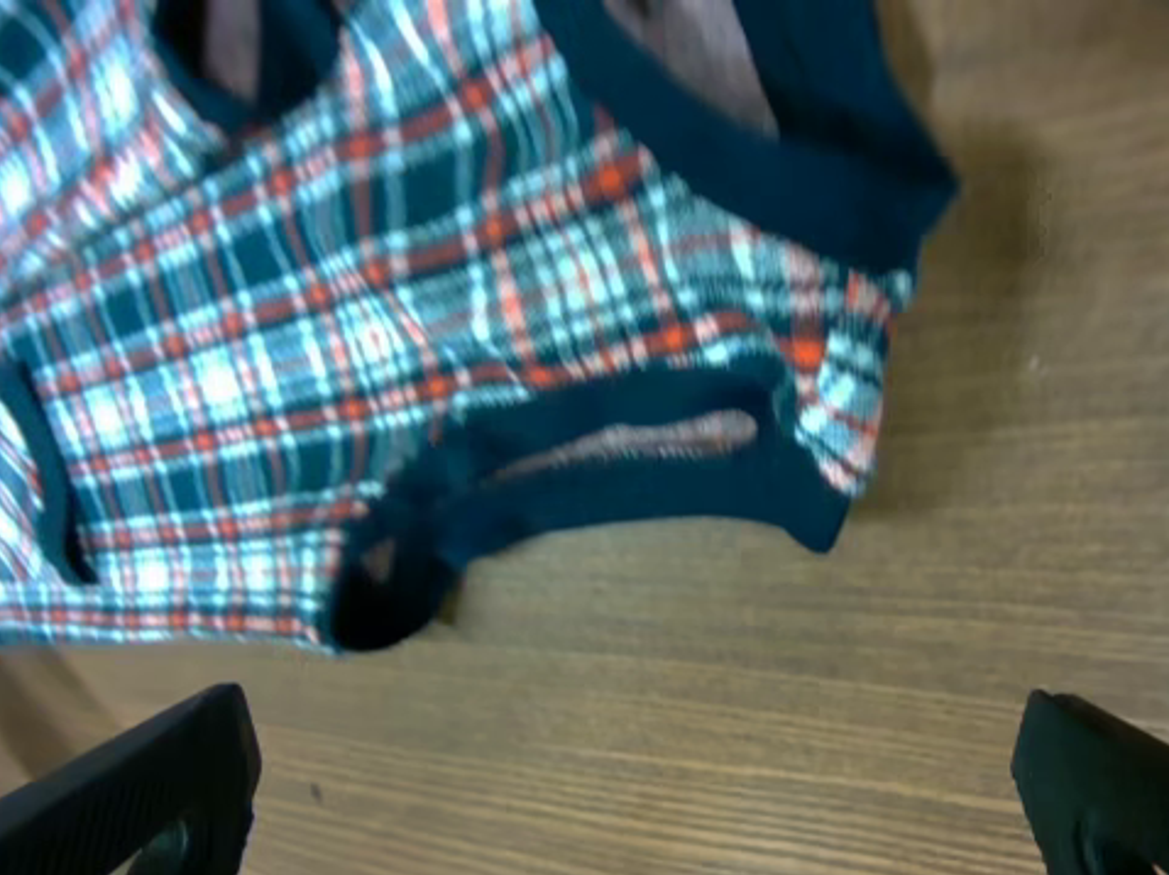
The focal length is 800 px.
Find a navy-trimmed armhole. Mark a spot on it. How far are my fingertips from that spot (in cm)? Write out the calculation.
Where the fingertips would meet: at (653, 728), depth ≈ 9.5 cm
Navy-trimmed armhole: at (13, 377), depth ≈ 36.1 cm
Forward = object depth − fingertip depth = 36.1 − 9.5 = 26.6 cm
Right of the fingertips ≈ -29.5 cm
Down from the fingertips ≈ -6.2 cm
Total distance = √(forward² + right² + down²) = √(26.6² + (-29.5)² + (-6.2)²) = 40.2 cm
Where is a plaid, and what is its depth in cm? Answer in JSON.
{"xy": [436, 255], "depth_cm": 21.2}
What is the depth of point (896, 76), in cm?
16.0
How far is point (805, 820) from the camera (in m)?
0.22
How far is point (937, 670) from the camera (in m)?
0.19
